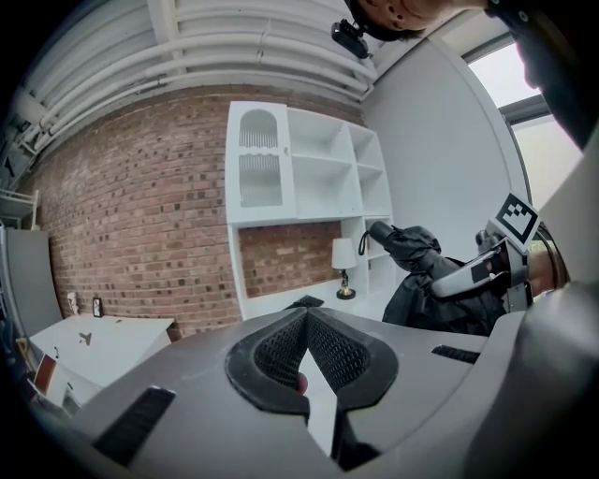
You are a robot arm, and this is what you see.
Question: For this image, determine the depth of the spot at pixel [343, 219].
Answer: approximately 93.6 centimetres

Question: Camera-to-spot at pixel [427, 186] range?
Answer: approximately 84.1 centimetres

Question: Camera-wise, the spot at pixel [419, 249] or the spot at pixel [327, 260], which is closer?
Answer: the spot at pixel [419, 249]

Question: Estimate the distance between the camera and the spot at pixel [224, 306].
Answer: approximately 79.3 centimetres

